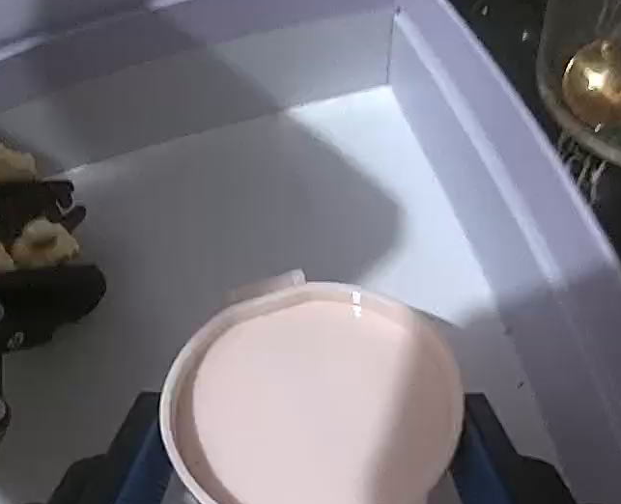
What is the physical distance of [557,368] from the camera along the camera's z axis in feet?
0.432

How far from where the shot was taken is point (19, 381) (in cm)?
15.8

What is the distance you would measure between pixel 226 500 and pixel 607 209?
5.94 inches

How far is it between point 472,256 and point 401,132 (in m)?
0.050

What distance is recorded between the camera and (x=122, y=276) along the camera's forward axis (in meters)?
0.173

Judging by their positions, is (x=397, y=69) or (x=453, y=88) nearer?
(x=453, y=88)

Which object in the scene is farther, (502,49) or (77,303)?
(502,49)

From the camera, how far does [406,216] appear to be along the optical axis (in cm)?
17.7

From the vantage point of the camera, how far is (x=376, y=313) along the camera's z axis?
0.415ft

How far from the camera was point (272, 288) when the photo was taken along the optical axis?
13.2 cm

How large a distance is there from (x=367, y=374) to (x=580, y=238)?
52mm

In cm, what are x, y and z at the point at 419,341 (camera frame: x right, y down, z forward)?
(2.3, 1.9, 12.1)

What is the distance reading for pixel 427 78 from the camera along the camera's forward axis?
166 mm

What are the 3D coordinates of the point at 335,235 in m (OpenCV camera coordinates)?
(0.007, -0.005, 0.176)

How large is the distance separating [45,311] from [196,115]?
8.6cm

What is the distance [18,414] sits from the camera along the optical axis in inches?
6.04

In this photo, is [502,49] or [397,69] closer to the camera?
[397,69]

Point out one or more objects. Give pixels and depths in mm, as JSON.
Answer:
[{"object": "round pink lidded container", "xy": [315, 432], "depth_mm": 109}]
